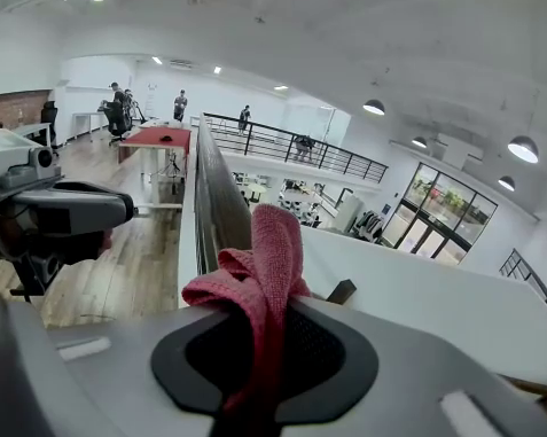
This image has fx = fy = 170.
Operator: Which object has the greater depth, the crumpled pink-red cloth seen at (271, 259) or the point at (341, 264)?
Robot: point at (341, 264)
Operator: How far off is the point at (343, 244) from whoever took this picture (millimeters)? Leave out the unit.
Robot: 1655
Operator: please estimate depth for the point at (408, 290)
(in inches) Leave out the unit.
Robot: 40.9
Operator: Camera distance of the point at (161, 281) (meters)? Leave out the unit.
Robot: 0.981
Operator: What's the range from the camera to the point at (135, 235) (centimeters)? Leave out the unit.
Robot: 123.1
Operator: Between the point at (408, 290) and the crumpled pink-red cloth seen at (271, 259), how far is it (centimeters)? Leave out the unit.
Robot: 147.1
